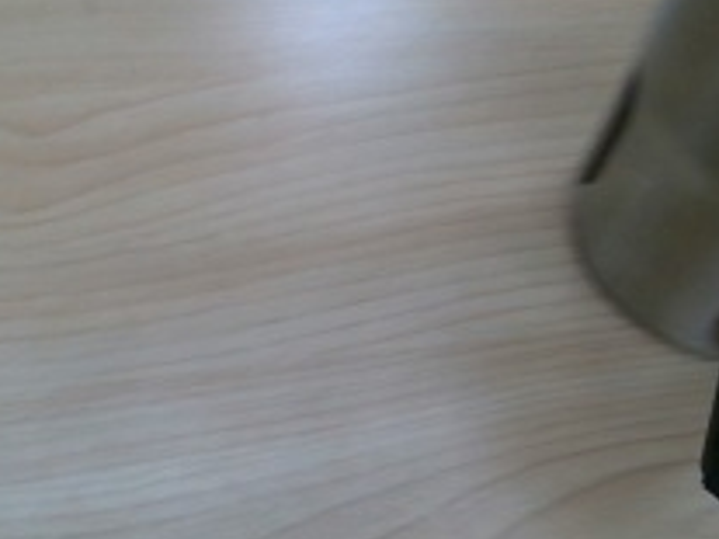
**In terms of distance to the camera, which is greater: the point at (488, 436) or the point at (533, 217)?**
the point at (533, 217)

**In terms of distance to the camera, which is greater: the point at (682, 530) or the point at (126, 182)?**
the point at (126, 182)

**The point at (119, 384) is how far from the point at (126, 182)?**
5.5 cm

